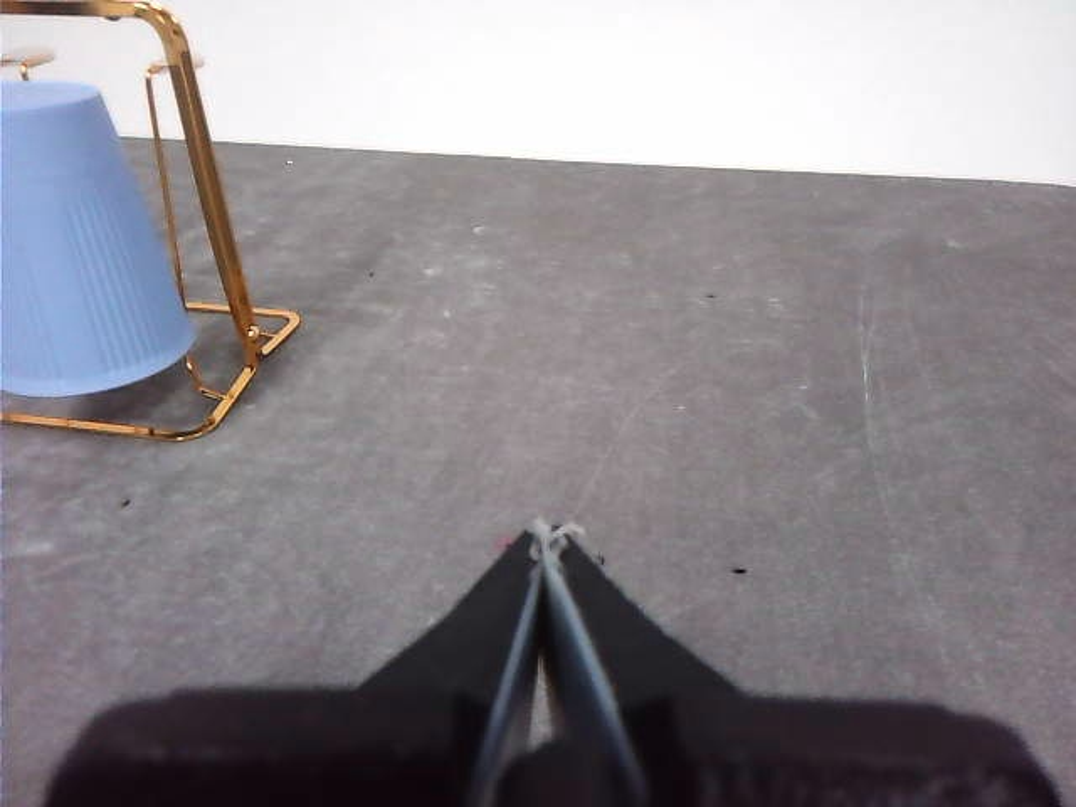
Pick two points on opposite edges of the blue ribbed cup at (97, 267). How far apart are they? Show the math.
Actual size ≈ 11.4 cm
Endpoints: (97, 93), (97, 390)
Apparent size = 390 - 93 = 297 px
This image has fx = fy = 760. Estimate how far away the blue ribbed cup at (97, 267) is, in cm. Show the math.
Depth = focal length * actual size / apparent size = 760 * 11.4 / 297 = 29.2 cm
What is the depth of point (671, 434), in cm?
36.0
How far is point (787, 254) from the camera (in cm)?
54.6
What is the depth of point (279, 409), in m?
0.370
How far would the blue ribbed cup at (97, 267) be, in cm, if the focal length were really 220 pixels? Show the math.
Depth = focal length * actual size / apparent size = 220 * 11.4 / 297 = 8.4 cm
